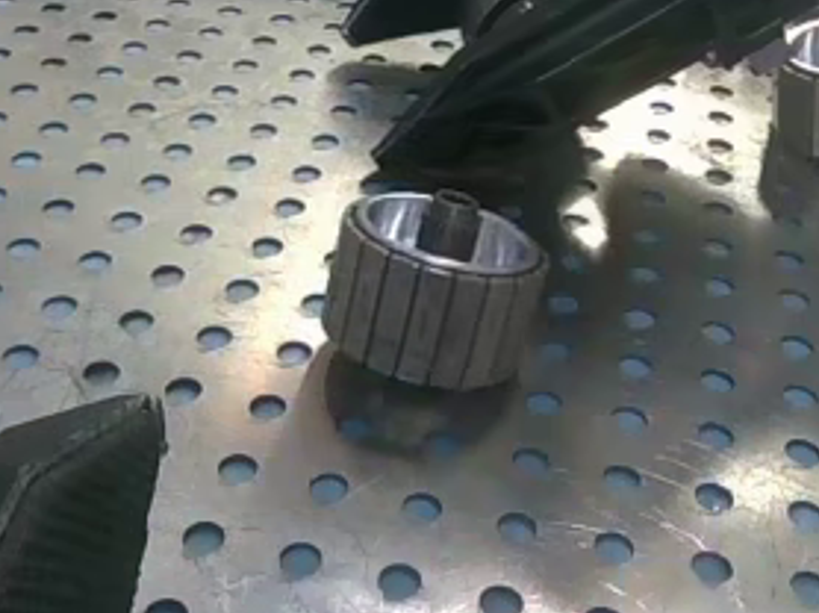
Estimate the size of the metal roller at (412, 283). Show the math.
Physical size ~ 3.4 cm
Edge pixels: (335, 266), (533, 310)
Apparent size = sqrt((533 - 335)**2 + (310 - 266)**2) = 203 px
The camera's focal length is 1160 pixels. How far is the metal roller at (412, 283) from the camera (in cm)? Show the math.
Depth = focal length * physical size / apparent size = 1160 * 3.4 / 203 = 19.4 cm
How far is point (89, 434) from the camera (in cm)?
8.9
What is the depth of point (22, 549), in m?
0.07
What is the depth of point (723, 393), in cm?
20.5
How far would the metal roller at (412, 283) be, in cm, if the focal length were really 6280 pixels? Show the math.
Depth = focal length * physical size / apparent size = 6280 * 3.4 / 203 = 105.2 cm
